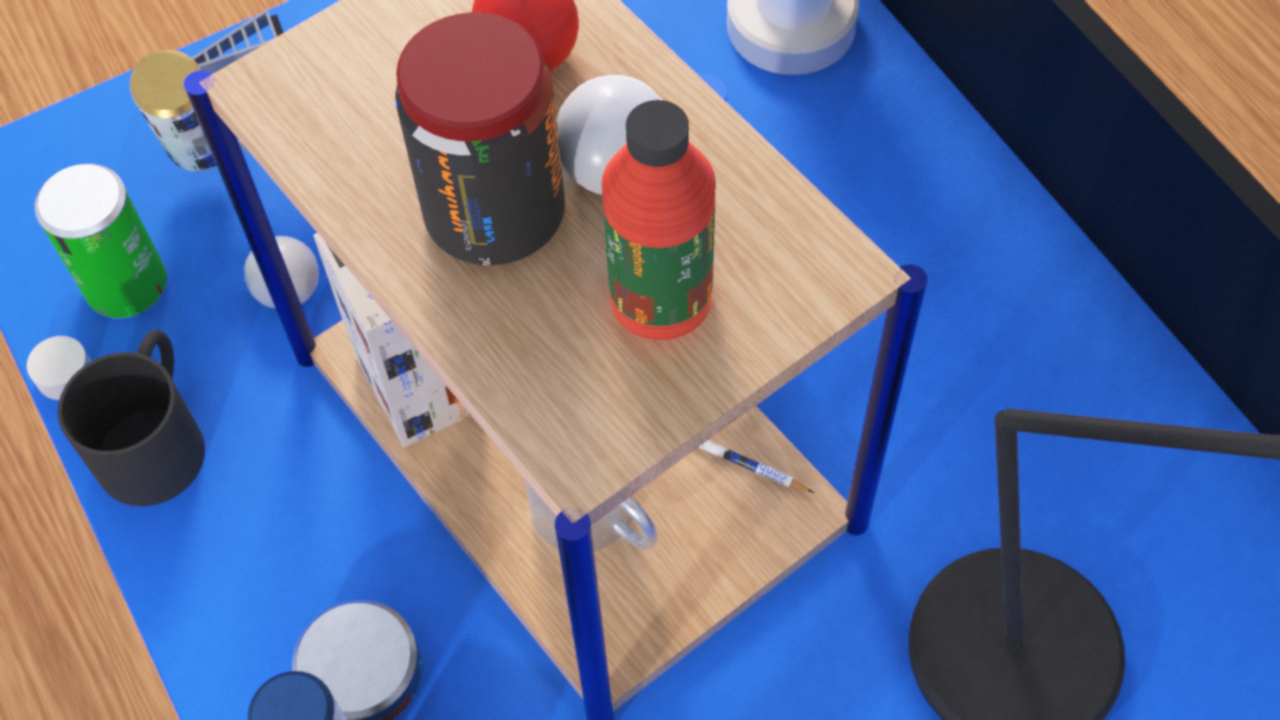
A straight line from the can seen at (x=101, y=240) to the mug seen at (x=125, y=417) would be 5 inches long.
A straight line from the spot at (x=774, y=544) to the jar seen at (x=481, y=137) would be 18 inches long.
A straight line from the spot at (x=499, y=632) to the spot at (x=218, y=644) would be 8 inches long.
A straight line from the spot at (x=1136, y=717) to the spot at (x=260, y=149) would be 27 inches long.
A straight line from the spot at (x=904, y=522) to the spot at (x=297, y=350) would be 19 inches long.
